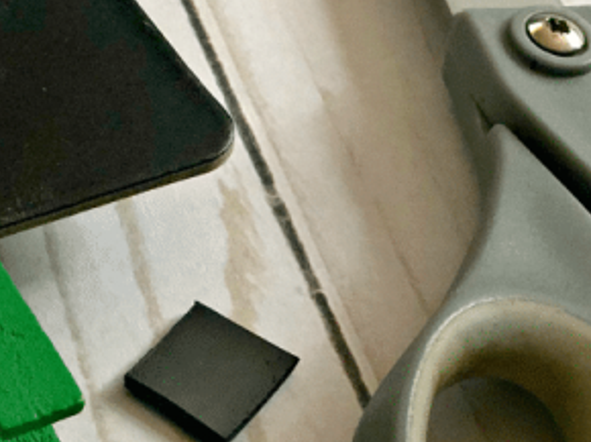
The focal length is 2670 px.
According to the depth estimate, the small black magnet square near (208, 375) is 0.31 meters from the camera.
